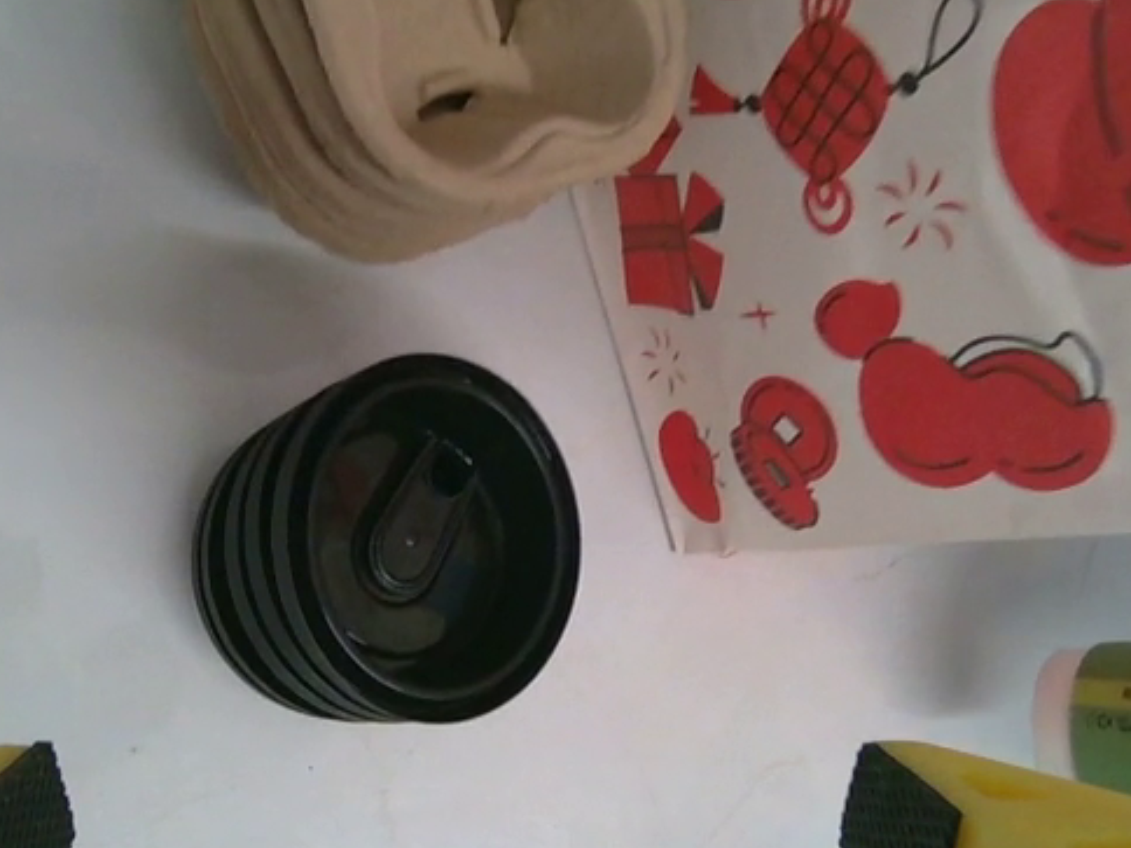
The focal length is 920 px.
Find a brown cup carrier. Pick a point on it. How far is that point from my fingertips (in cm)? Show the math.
Where the fingertips would meet: pixel (451, 789), depth ≈ 9.4 cm
Brown cup carrier: pixel (431, 61), depth ≈ 24.9 cm
Ahead = object depth - fingertip depth = 24.9 - 9.4 = 15.5 cm
Right of the fingertips ≈ -0.3 cm
Down from the fingertips ≈ -14.0 cm
Straight-line distance = √(ahead² + right² + down²) = √(15.5² + (-0.3)² + (-14.0)²) = 20.9 cm
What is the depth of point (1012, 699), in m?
0.42
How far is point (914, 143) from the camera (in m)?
0.21
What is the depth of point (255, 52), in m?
0.22
